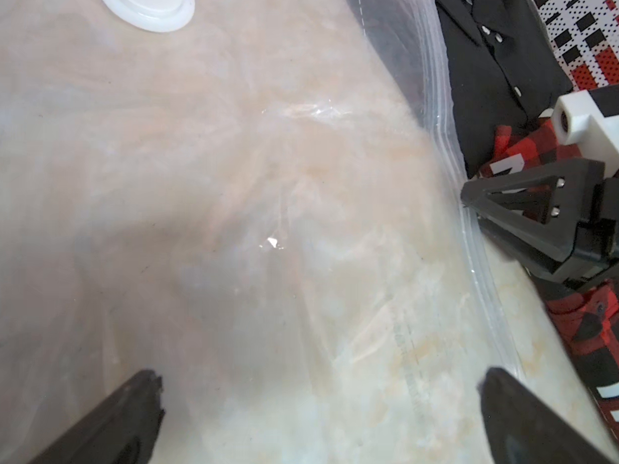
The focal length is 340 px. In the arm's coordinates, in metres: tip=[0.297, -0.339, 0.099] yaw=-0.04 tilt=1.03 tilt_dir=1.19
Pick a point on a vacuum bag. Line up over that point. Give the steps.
Vacuum bag: pixel (116, 198)
Spot straight below the gripper: (230, 382)
Error right in the image ≈ -0.068 m
Error up in the image ≈ 0.077 m
Image right, in the arm's axes = (cos(yaw), sin(yaw)) = (cos(-0.04), sin(-0.04)) = (0.999, -0.040)
Image up, in the arm's axes = (-sin(yaw), cos(yaw)) = (0.040, 0.999)
Move = error right * image right + error up * image up = -0.068 * (0.999, -0.040) + 0.077 * (0.040, 0.999) = (-0.065, 0.080) m
Goal = tip + move = (0.297, -0.339) + (-0.065, 0.080) = (0.232, -0.259) m
Length of the move = sqrt((-0.065)^2 + 0.080^2) = 0.103 m
Lined up before moving (within 0.02 m)? 0.103 >= 0.02, so no
